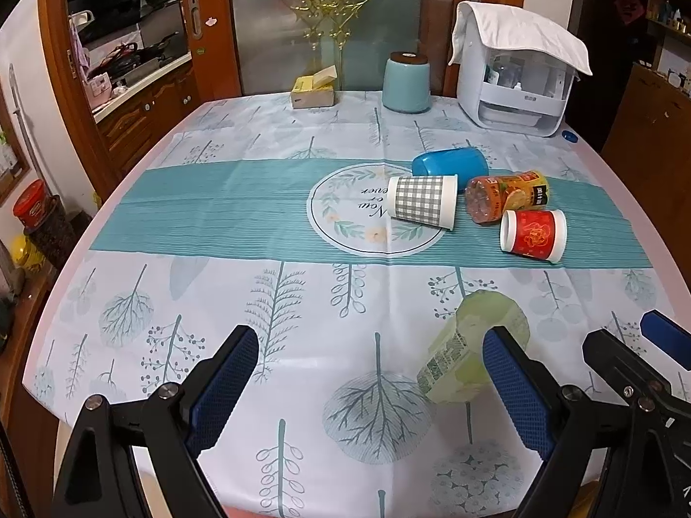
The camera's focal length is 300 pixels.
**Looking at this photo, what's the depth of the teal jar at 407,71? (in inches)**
Roughly 22.2 inches from the viewpoint.

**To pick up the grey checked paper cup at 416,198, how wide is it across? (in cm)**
Probably around 5.8 centimetres.

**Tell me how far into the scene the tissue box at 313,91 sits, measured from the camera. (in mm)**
625 millimetres.

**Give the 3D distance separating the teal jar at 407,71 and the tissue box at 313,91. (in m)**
Best guess: 0.223 metres.

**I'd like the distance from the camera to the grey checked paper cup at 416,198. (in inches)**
Looks like 14.0 inches.

